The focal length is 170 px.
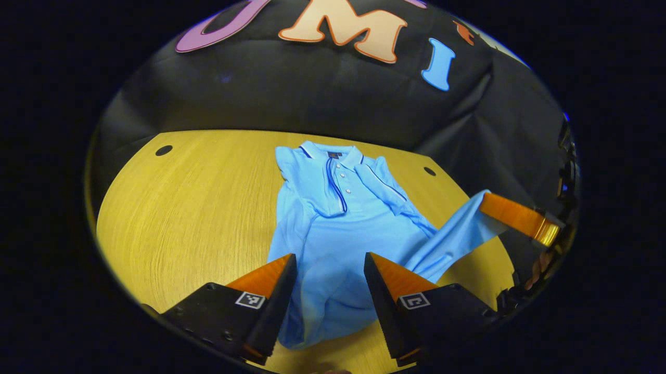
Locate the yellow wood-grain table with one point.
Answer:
[182,208]

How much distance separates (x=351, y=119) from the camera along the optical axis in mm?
450

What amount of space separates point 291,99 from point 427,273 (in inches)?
19.52

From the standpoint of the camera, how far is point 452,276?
0.19m

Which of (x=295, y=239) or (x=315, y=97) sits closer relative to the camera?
(x=295, y=239)

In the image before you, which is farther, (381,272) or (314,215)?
(314,215)

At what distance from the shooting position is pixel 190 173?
0.23m

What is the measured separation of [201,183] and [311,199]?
0.651 feet

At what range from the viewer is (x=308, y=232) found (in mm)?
210

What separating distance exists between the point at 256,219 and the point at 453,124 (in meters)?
0.76

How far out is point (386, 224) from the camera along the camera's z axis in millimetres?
261

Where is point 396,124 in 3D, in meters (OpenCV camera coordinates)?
(0.212, -0.243, 0.490)

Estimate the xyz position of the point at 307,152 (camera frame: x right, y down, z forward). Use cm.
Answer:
(-5.6, -9.1, 35.9)

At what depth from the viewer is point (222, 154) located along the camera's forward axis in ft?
0.96

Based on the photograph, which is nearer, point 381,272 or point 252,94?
point 381,272

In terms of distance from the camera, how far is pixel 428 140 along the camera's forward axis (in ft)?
1.82

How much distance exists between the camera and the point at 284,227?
0.647 ft

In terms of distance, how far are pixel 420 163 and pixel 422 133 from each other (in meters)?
0.14
